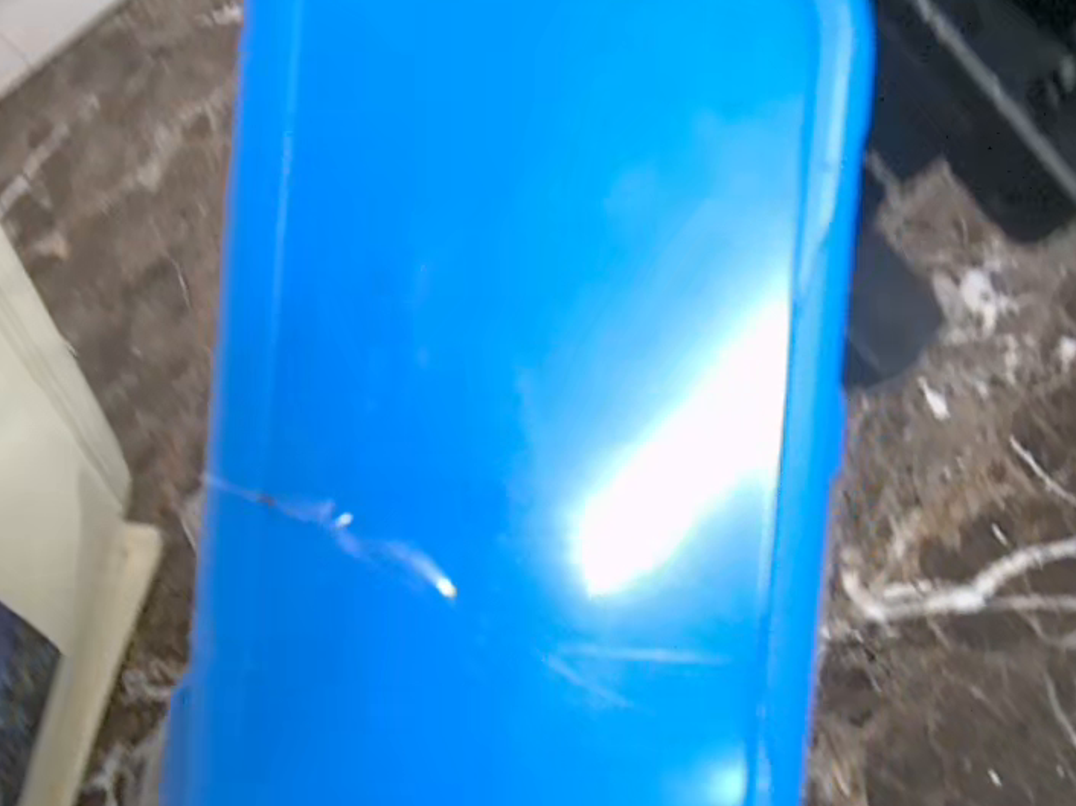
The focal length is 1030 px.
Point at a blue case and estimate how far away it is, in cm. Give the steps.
Position in the image: (488, 741)
Opposite edges: (197, 614), (811, 677)
Apparent span = √((811 - 197)² + (677 - 614)²) = 617 px
Actual span ≈ 4.7 cm
Depth = focal length × actual span / apparent span = 1030 × 4.7 / 617 = 7.8 cm
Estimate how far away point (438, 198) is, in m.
0.077
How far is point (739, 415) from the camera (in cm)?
7.6
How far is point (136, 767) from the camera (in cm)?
33.3
